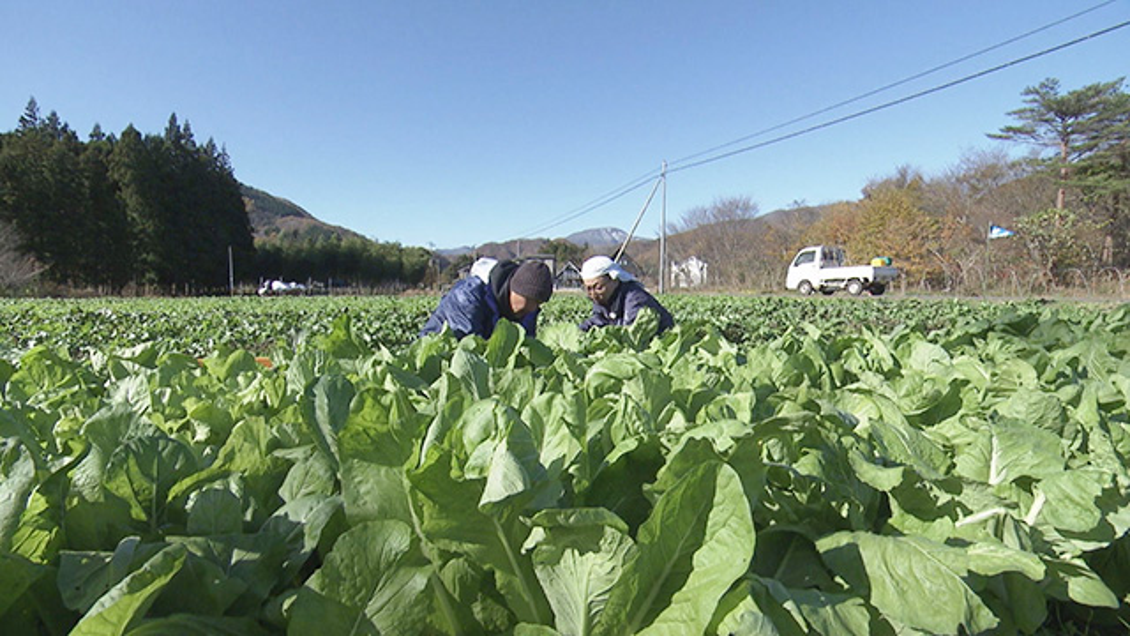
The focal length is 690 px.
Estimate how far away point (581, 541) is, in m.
2.343
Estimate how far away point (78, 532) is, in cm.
240.3
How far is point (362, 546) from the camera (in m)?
2.336
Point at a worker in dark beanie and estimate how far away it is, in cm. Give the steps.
Location: (493, 299)
Edge pixels: (421, 331), (551, 278)
Size in pixels = sqrt((551 - 421)^2 + (331 - 278)^2) = 140 px
True size: about 90.8 cm
Depth = focal length * true size / size in pixels = 690 * 90.8 / 140 = 447.5 cm
